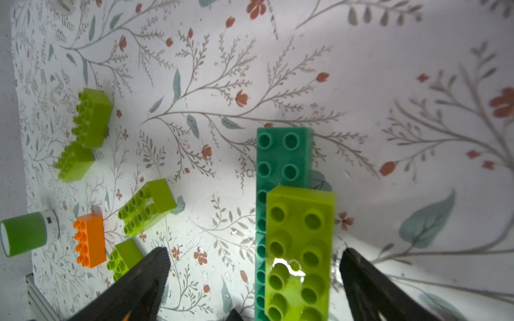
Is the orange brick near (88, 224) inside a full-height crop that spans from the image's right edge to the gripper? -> no
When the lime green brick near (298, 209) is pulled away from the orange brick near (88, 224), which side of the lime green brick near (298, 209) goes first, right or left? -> right
